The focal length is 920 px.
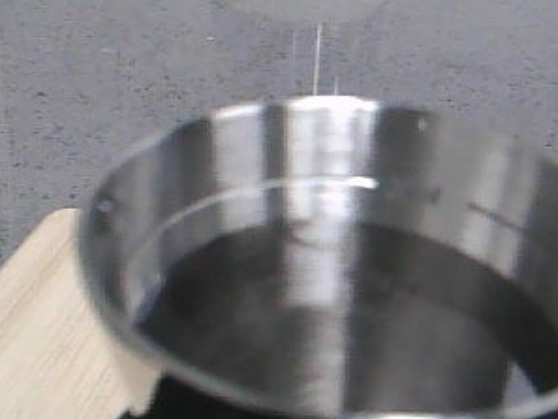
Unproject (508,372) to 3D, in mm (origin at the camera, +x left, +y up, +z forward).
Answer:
(-23, -16, 93)

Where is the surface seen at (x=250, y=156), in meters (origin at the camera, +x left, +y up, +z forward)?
(0.003, 0.006, 0.098)

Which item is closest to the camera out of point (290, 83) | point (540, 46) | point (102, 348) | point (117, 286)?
point (117, 286)

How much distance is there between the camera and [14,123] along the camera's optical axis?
17.33 inches

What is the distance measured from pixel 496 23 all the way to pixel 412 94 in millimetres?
139

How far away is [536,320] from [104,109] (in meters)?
0.39

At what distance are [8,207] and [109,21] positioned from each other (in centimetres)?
20.4

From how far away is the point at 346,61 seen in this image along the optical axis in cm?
52.5

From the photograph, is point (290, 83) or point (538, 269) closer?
point (538, 269)

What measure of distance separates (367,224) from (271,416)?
0.04m

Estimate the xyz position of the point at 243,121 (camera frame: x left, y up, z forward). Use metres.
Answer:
(0.004, 0.009, 0.098)

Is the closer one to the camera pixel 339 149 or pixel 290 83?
pixel 339 149

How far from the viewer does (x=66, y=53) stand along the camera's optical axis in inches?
20.03

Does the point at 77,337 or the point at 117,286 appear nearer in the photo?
the point at 117,286

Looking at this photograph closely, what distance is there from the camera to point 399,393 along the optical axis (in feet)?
0.33

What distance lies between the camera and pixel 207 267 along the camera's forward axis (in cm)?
9.9

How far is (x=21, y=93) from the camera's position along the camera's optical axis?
1.530ft

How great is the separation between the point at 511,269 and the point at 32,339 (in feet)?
0.73

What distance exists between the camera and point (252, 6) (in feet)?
1.94

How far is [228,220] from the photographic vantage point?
98mm

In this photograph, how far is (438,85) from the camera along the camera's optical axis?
50.3cm

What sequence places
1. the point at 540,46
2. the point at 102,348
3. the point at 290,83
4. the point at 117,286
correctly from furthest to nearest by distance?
the point at 540,46, the point at 290,83, the point at 102,348, the point at 117,286
